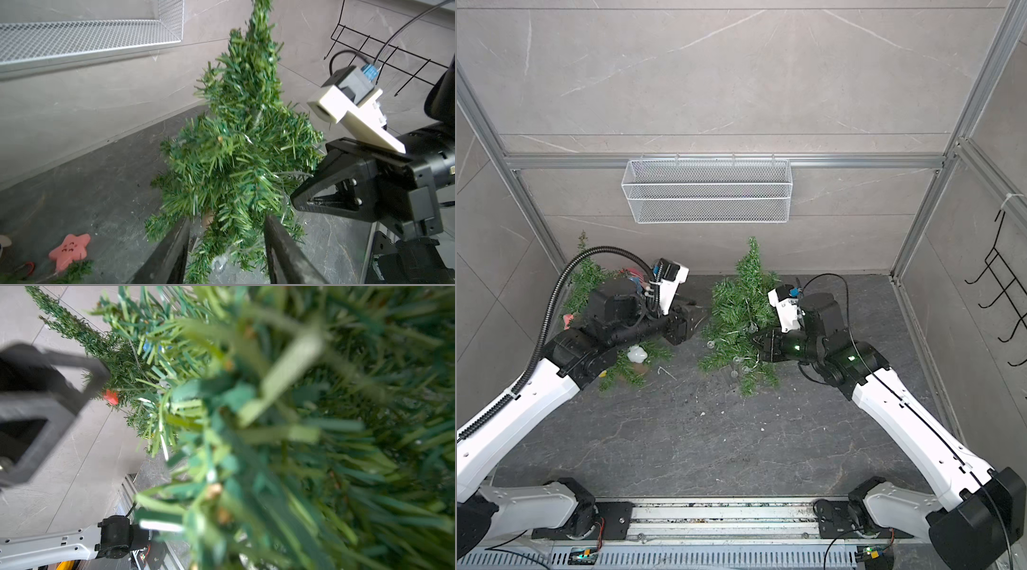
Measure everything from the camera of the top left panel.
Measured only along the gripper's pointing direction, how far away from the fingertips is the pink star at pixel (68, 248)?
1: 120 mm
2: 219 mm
1: 120 mm
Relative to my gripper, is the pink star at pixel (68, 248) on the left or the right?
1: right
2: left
2: left
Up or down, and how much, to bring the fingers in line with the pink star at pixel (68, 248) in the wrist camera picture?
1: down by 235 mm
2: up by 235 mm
1: down by 235 mm
